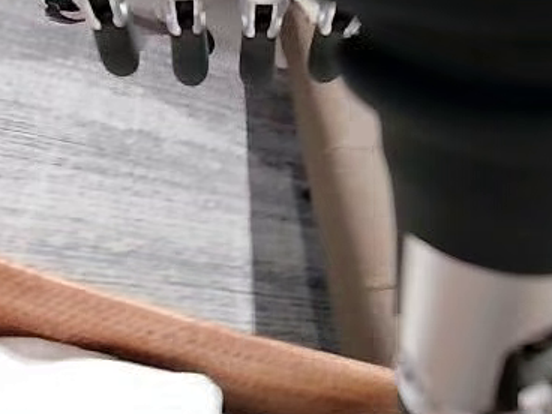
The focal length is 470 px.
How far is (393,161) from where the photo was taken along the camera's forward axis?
3.03 inches

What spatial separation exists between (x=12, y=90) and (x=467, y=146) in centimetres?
90.6

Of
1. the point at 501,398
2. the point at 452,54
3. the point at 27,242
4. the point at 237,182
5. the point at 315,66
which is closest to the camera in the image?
the point at 452,54

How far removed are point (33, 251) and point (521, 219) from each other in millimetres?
661

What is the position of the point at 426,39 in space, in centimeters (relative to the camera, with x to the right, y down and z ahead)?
(1.9, -2.1, 6.2)

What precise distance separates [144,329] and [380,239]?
334mm

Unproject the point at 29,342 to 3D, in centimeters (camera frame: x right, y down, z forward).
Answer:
(-18.9, 10.4, 34.3)

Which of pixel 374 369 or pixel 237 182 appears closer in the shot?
pixel 374 369

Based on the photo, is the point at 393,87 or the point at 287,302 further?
the point at 287,302

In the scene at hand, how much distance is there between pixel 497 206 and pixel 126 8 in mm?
124

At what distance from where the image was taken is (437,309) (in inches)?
3.40

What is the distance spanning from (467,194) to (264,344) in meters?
0.274

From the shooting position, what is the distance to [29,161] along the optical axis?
2.345 feet

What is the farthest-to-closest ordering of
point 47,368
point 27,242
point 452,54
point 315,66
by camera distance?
point 27,242, point 47,368, point 315,66, point 452,54

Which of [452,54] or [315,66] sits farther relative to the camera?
[315,66]

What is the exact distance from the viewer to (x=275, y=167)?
0.886 metres

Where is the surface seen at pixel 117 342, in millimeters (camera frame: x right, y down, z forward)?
(-123, 106, 352)

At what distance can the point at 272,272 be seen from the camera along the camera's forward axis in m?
0.730

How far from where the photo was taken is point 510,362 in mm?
85

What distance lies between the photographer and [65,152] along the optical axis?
74.8 centimetres

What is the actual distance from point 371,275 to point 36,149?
55.8 cm

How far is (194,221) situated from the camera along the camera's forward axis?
2.444 feet

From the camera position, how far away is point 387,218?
24.03 inches
